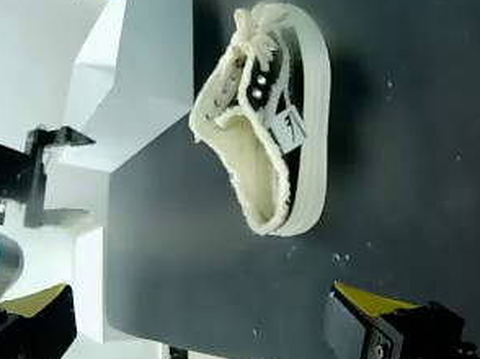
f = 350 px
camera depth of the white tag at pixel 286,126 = 30.0cm
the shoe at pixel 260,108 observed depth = 29.2cm
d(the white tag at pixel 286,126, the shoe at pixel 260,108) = 3.0cm
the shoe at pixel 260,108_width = 13.9cm
